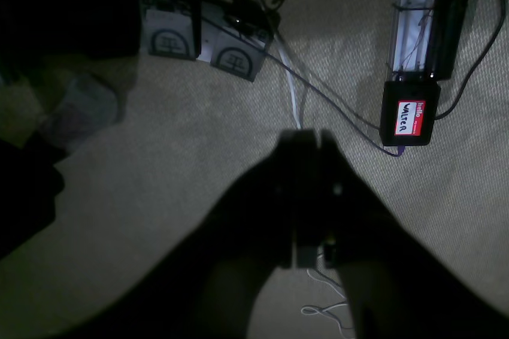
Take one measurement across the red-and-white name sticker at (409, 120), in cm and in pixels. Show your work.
Real span ≈ 6.9 cm
Endpoints: (407, 135), (412, 100)
Apparent span = √((412 − 407)² + (135 − 100)²) = 35 px
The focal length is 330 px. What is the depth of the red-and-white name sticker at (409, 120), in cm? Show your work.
Depth = focal length × real span ÷ apparent span = 330 × 6.9 ÷ 35 = 65.1 cm
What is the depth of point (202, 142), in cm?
72.1
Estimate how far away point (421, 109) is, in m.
0.613
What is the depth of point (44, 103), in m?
0.685
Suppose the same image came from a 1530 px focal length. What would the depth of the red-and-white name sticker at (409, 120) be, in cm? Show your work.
Depth = focal length × real span ÷ apparent span = 1530 × 6.9 ÷ 35 = 301.6 cm
